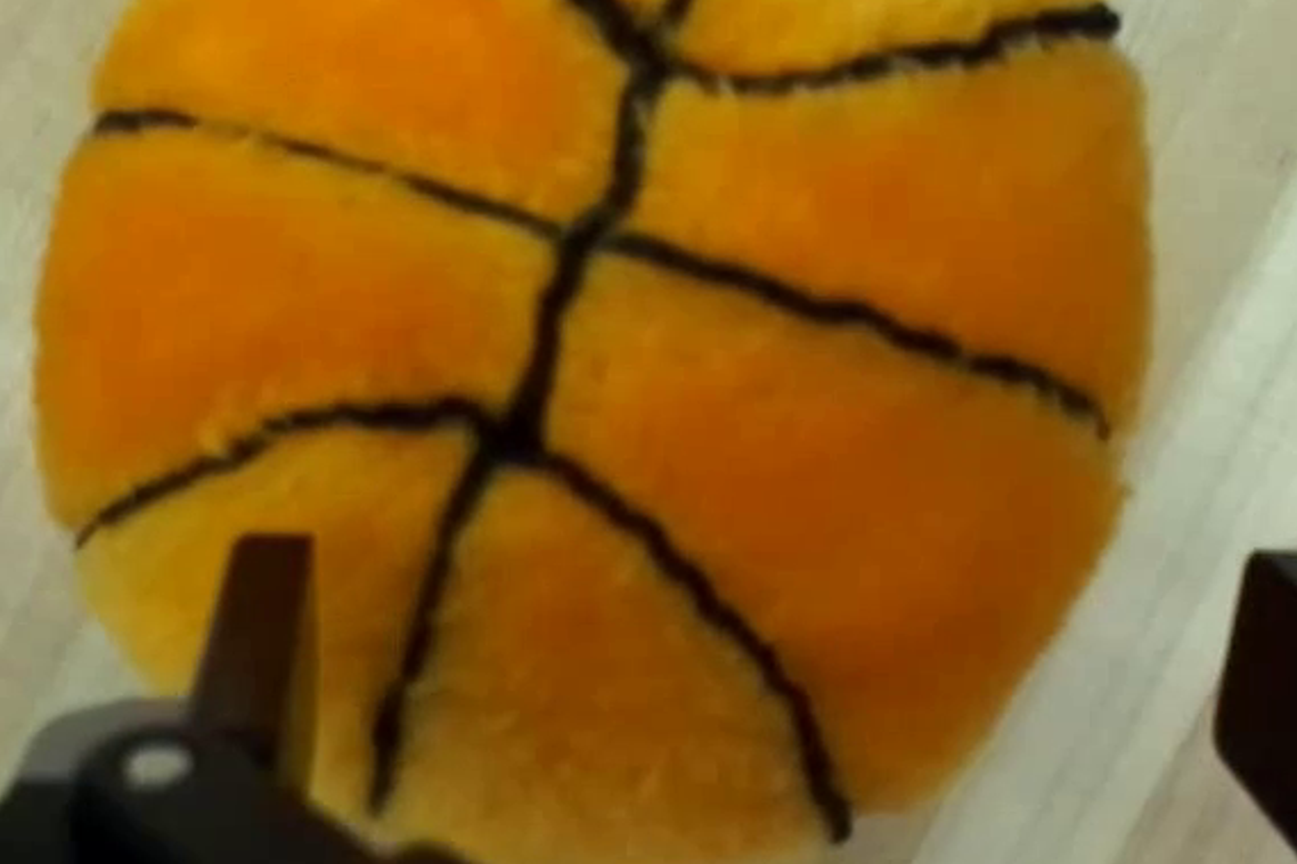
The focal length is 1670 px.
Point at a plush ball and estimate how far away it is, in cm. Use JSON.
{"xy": [596, 258], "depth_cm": 16.4}
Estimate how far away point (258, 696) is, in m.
0.126
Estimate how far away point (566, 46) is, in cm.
16.7
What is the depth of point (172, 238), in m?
0.174
